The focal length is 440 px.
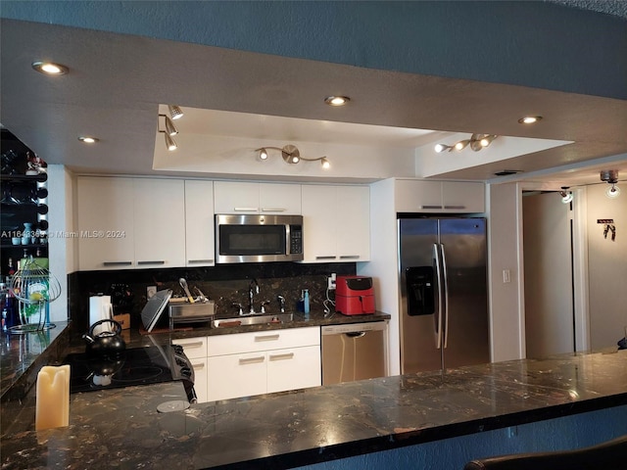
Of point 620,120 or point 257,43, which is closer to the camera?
point 257,43

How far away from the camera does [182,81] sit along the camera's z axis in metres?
1.34

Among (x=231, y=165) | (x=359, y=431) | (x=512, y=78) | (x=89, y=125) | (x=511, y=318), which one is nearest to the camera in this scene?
(x=359, y=431)

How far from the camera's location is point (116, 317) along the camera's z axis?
3.42 metres

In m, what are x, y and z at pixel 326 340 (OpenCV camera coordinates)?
(0.11, 0.89, 3.71)

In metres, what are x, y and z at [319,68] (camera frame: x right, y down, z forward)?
(0.02, -0.49, 1.28)

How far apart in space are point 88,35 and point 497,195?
3782mm

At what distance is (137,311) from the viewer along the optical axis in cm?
373

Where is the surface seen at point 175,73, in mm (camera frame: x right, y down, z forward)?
(-406, -475, 1286)

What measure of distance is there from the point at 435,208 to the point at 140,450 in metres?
3.35

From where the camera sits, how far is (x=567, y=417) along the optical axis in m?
1.51

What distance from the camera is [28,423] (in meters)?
1.70

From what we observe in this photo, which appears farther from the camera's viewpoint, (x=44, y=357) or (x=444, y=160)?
(x=444, y=160)

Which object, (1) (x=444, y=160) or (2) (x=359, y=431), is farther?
(1) (x=444, y=160)

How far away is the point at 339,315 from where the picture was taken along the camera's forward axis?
3908 millimetres

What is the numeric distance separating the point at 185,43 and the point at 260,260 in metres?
2.71

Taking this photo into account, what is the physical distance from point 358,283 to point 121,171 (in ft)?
7.01

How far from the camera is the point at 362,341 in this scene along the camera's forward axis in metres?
3.80

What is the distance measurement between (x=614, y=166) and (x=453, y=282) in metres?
1.50

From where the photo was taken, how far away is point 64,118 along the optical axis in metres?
1.79

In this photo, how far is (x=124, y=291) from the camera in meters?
3.61

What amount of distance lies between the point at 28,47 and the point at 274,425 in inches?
45.5

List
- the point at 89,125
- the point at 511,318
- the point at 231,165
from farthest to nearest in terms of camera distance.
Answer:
the point at 511,318 > the point at 231,165 > the point at 89,125
